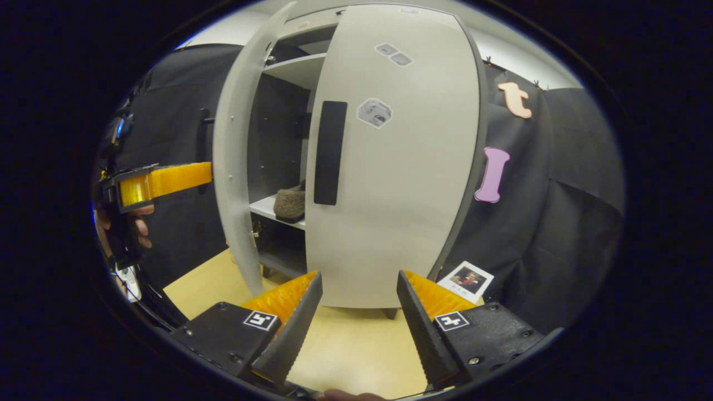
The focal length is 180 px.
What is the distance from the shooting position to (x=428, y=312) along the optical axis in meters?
0.078

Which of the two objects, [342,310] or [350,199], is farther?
[342,310]

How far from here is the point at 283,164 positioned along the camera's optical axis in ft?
1.809

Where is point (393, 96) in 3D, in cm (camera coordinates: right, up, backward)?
(4.5, 15.6, -18.2)

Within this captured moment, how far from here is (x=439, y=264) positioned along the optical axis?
29.9cm

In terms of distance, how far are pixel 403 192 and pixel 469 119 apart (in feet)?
0.523

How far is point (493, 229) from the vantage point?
27.87 inches

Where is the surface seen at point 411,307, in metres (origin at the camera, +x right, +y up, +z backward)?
(0.035, -0.076, -0.094)

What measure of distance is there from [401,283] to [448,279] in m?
0.592

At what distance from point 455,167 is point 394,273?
0.238 m

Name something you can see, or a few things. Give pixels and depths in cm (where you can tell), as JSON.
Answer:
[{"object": "photo card", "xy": [465, 278], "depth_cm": 55.9}, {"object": "brown fuzzy shoe", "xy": [289, 204], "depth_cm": 35.7}, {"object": "yellow wooden floor", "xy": [356, 345]}]

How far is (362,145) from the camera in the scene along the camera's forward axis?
21.3 cm

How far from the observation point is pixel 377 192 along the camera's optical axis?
0.240m

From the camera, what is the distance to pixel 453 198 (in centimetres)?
24.1

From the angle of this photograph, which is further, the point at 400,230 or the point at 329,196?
the point at 400,230

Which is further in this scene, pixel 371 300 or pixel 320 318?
pixel 320 318

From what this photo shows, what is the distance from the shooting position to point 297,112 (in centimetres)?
53.1

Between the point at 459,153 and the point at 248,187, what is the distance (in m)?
0.491
